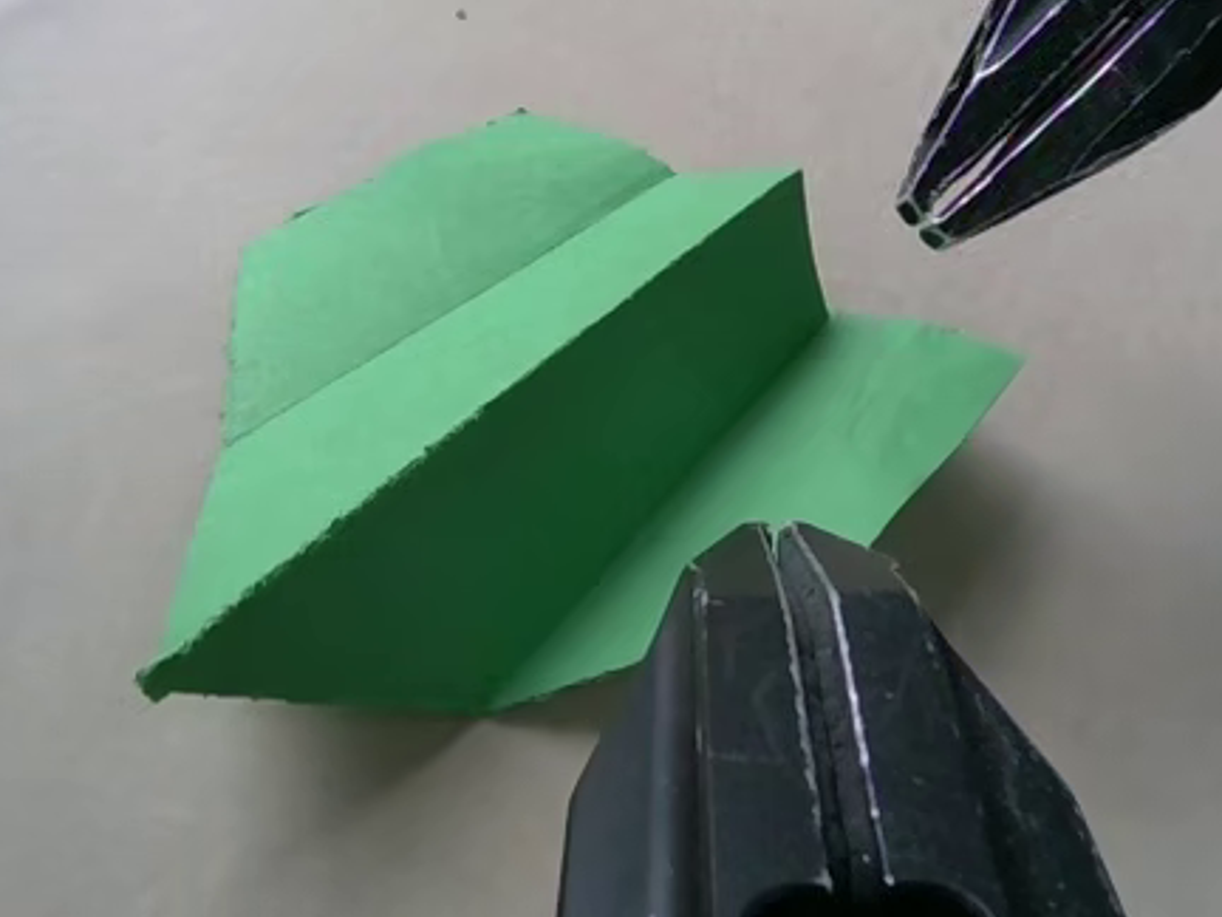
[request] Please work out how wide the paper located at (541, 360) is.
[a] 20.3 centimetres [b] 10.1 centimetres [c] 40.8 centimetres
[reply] [b]
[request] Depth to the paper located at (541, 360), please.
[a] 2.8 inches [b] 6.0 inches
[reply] [b]
